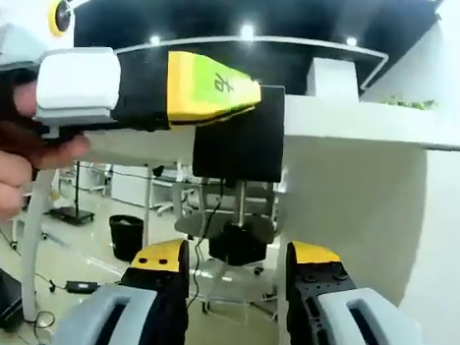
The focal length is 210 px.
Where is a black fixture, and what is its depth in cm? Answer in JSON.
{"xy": [241, 137], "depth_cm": 10.9}
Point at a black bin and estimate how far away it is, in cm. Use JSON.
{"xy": [125, 235], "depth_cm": 103.8}
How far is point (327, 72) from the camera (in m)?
3.29
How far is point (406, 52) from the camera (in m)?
2.37
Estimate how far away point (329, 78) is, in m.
3.27
